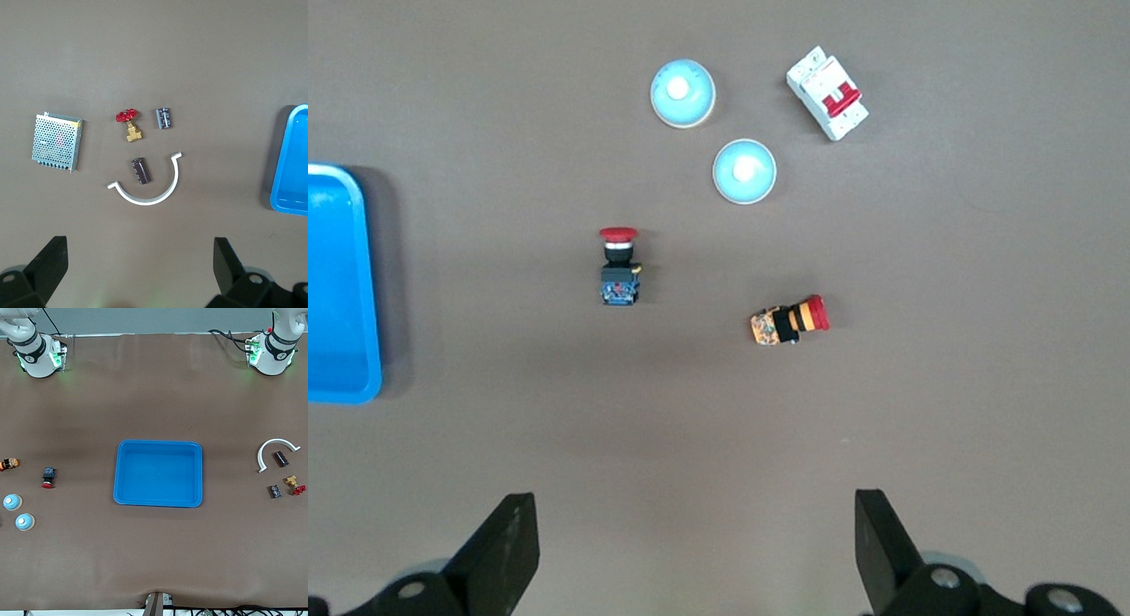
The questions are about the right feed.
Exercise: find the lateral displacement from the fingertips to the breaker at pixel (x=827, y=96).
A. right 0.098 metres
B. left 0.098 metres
A.
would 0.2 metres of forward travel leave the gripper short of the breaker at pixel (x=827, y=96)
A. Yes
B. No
A.
